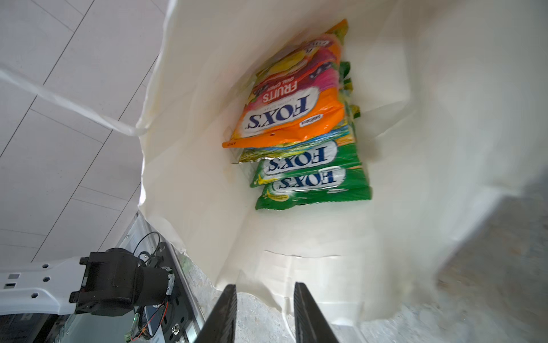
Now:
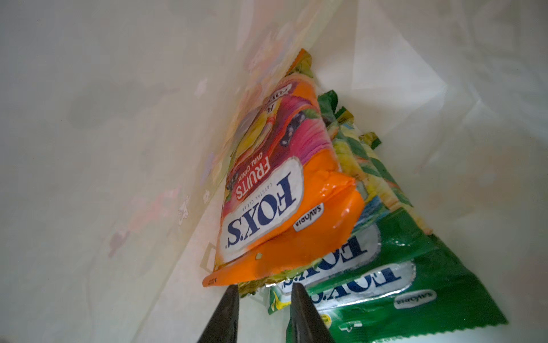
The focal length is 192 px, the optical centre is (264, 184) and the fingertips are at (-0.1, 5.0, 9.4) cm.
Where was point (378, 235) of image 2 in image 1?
[336, 153]
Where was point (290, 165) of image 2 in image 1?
[311, 90]
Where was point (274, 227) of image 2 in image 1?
[287, 122]
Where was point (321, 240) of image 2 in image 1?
[314, 132]
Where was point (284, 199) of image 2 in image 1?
[299, 108]
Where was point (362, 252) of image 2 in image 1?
[324, 160]
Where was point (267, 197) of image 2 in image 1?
[287, 106]
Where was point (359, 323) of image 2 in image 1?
[305, 197]
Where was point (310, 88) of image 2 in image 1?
[339, 51]
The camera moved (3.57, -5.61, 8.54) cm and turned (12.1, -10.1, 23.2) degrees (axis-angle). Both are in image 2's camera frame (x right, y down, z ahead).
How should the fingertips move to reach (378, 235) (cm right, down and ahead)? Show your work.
Match in image 1: (336, 153)
Lens distortion: small, but non-square pixels can throw off triangulation
Depth by eye ≈ 12.0 cm
Right of the camera ≈ 7.1 cm
Down from the camera ≈ 3.0 cm
From the fingertips = (right, down, depth) − fingertips = (7.1, 3.0, 12.0) − (-0.1, 5.0, 9.4) = (7.2, -2.0, 2.6) cm
If I closed now, would that point be between the fingertips? no
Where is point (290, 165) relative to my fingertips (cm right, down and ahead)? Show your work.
Match in image 1: (311, 90)
Lens distortion: small, but non-square pixels can throw off triangulation
Depth by eye ≈ 11.9 cm
Right of the camera ≈ 1.6 cm
Down from the camera ≈ -1.0 cm
From the fingertips = (right, down, depth) − fingertips = (1.6, -1.0, 11.9) − (-0.1, 5.0, 9.4) = (1.7, -6.0, 2.5) cm
If I closed now, would that point be between the fingertips? no
